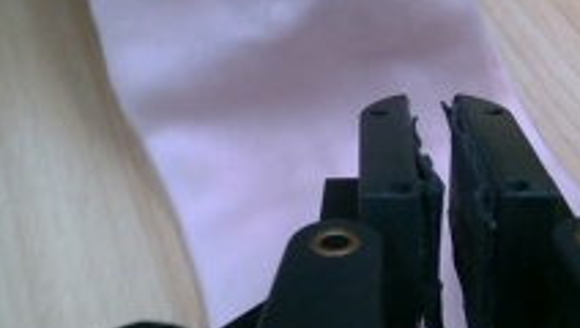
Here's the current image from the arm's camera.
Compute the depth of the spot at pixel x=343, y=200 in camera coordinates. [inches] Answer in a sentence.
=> From the lens, the spot at pixel x=343, y=200 is about 3.1 inches away.
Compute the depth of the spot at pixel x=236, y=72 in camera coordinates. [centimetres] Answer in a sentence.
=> The range from the camera to the spot at pixel x=236, y=72 is 11.4 centimetres.
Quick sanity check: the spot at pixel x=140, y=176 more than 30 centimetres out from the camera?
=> Nope
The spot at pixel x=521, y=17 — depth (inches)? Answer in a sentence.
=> The distance from the camera to the spot at pixel x=521, y=17 is 6.3 inches.
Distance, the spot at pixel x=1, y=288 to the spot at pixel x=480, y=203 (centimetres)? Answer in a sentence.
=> The 3D distance between the spot at pixel x=1, y=288 and the spot at pixel x=480, y=203 comes to 11.5 centimetres.
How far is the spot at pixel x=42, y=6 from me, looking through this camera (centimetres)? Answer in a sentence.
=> From where the picture was taken, the spot at pixel x=42, y=6 is about 17.4 centimetres away.
